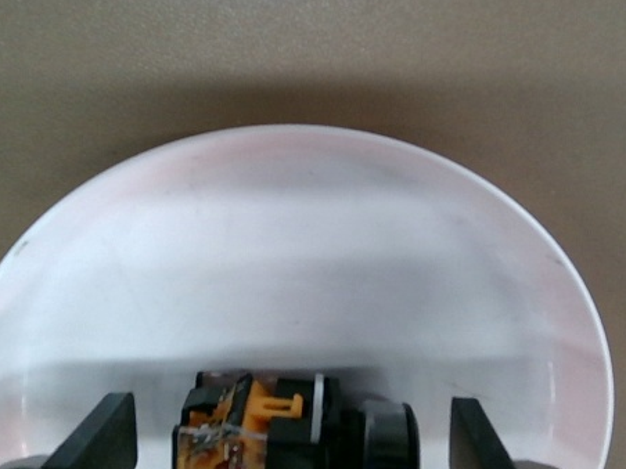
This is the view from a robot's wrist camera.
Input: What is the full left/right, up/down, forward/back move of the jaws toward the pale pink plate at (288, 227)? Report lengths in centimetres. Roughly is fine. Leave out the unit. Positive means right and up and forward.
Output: (+0, +6, -1)
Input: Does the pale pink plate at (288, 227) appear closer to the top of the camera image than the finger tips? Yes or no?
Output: yes
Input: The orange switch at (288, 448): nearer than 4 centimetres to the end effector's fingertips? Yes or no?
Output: yes
